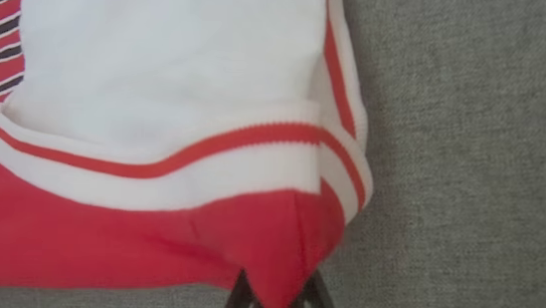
**How far off is pixel (278, 60) from whoever took this picture? A rough figure will do. Reply in plain English.**
Pixel (278, 60) sits 0.13m from the camera.

**Pick the nearer of pixel (533, 261) and pixel (120, 295). Reply in plain English.**
Pixel (533, 261) and pixel (120, 295) differ in depth, and the closer of them is pixel (533, 261).

**Could you check if pixel (30, 3) is closer to the camera than 0.3m?**
yes

**Is it more than 0.1m from the camera to pixel (162, 221)?**
yes

**Compare the depth of pixel (192, 87) and pixel (81, 220); which is closer to the camera? Reply in plain English.**
Looking at pixel (192, 87) and pixel (81, 220), what sits nearer the lens is pixel (192, 87).

**Say how far pixel (533, 261) is from pixel (81, 220). A rough figure will do. Reply in plain English.**
As the crow flies, pixel (533, 261) to pixel (81, 220) is 0.13m.

